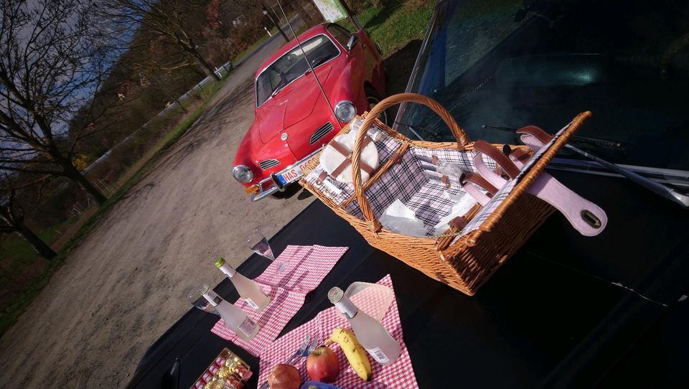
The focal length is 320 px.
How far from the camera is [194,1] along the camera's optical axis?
19984mm

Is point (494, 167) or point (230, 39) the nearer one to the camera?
point (494, 167)

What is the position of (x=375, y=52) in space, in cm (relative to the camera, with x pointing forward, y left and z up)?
(468, -45, 208)

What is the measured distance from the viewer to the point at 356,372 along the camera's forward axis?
1121 mm

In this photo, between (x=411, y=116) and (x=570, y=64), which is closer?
(x=570, y=64)

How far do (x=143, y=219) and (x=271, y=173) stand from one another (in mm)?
5108

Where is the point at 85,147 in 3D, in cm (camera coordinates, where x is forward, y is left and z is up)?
(1553, 1260, 229)

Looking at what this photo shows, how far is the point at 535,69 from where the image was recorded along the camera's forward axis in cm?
150

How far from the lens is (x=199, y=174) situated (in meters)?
7.36

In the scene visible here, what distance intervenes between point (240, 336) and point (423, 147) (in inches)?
52.8

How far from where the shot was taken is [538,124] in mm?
1371

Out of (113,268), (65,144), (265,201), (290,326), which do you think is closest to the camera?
(290,326)

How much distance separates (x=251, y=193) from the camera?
12.8 ft

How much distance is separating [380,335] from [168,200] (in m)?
7.36

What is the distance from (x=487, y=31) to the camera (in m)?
1.90

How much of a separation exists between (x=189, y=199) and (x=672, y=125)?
693cm

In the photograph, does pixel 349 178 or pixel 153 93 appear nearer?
pixel 349 178

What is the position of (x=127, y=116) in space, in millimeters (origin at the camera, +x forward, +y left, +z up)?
(15867, 10800, 3874)

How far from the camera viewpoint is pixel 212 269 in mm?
4094

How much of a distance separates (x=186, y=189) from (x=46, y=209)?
9.77 m

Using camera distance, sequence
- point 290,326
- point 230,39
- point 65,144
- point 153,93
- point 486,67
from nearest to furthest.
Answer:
point 290,326, point 486,67, point 65,144, point 153,93, point 230,39

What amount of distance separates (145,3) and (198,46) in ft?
16.1

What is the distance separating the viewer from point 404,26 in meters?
7.33
